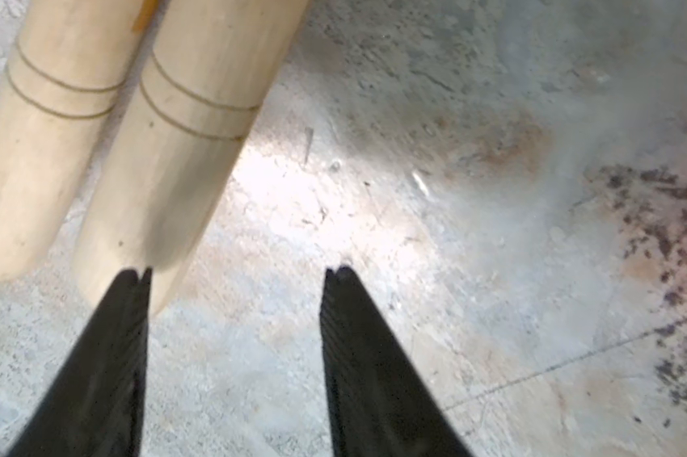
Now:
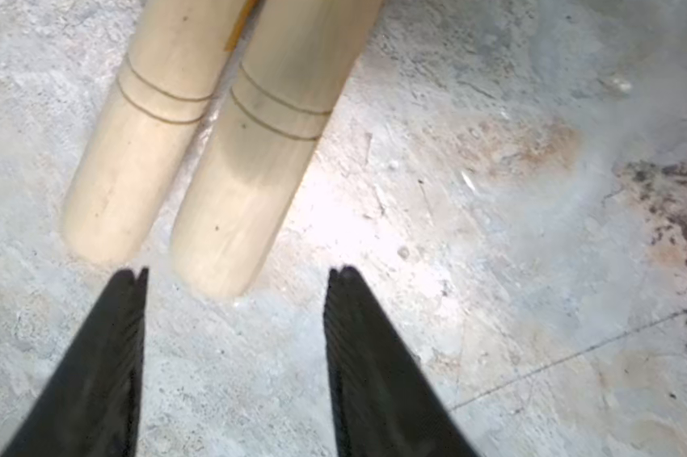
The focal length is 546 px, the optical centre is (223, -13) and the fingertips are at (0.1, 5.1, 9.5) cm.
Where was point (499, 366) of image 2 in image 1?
[449, 386]
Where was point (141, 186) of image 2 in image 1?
[36, 191]
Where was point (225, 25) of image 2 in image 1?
[132, 1]
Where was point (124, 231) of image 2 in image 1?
[18, 241]
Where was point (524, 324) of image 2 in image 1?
[479, 341]
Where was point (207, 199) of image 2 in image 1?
[109, 209]
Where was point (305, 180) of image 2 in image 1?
[232, 182]
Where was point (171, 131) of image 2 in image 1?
[69, 127]
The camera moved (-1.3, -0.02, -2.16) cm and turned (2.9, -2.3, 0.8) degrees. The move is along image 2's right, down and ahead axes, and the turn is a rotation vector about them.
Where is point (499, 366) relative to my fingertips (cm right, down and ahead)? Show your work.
Match in image 1: (449, 386)
Lens distortion: small
With the camera's turn undone = (449, 386) rotated by (-2.9, 2.3, -0.8) degrees = (491, 434)
Disparity in y = 434 - 366 = 68 px
Pixels from centre = 434 - (-13) = 447 px
Depth = (focal length · move down - pixels from centre · move ahead) / disparity = (546 · (-0.02) - 447 · (-2.16)) / 68 = (-10.92 - (-965.52)) / 68 = 954.6 / 68 = 14.0 cm
Right of the camera ≈ 7.1 cm
Down from the camera ≈ 9.1 cm
From the fingertips = (right, down, depth) - fingertips = (7.1, 9.1, 14.0) - (0.1, 5.1, 9.5) = (7.0, 4.0, 4.5) cm
Between the fingers? no
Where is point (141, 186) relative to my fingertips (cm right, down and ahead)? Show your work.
Match in image 1: (36, 191)
Lens distortion: small
With the camera's turn undone = (36, 191) rotated by (-2.9, 2.3, -0.8) degrees = (60, 223)
Disparity in x = 60 - 141 = -81 px
Pixels from centre = 60 - 223 = -163 px
Depth = (focal length · move right - pixels from centre · move ahead) / disparity = (546 · (-1.3) - (-163) · (-2.16)) / (-81) = (-709.8 - 352.08) / (-81) = -1061.88 / (-81) = 13.1 cm
Right of the camera ≈ -2.0 cm
Down from the camera ≈ 4.5 cm
From the fingertips = (right, down, depth) - fingertips = (-2.0, 4.5, 13.1) - (0.1, 5.1, 9.5) = (-2.1, -0.6, 3.6) cm
Between the fingers? no
